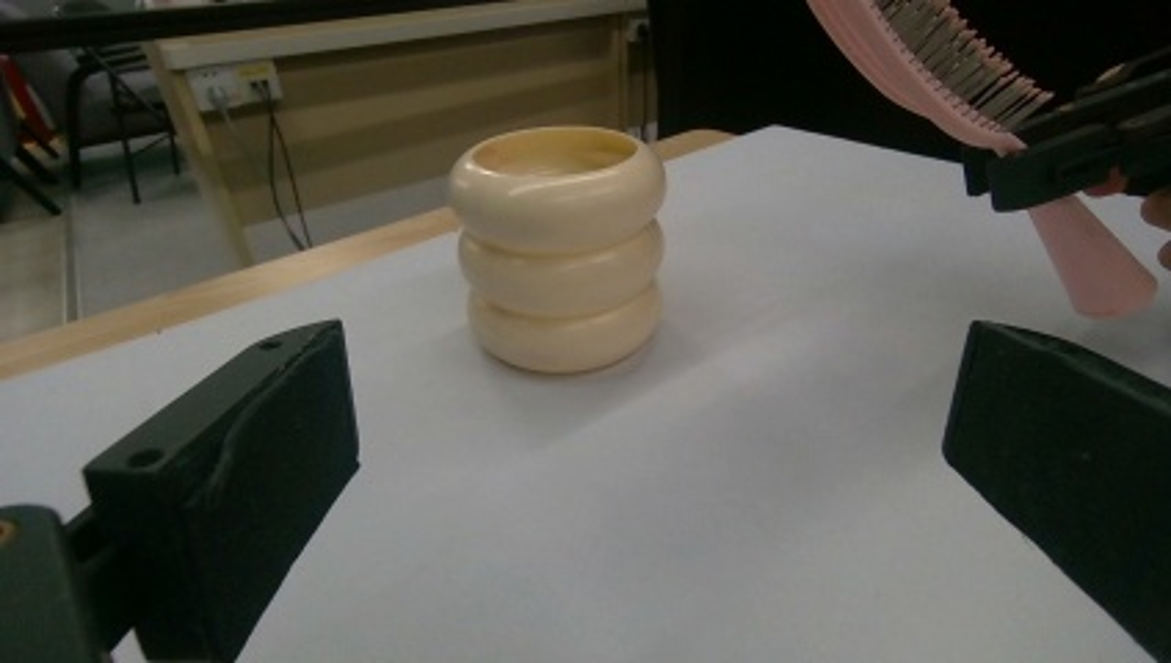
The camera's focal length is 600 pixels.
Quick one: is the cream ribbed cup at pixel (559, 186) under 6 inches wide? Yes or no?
Yes.
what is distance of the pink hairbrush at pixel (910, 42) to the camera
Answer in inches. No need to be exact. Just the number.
9
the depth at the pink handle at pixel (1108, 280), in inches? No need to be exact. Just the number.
10
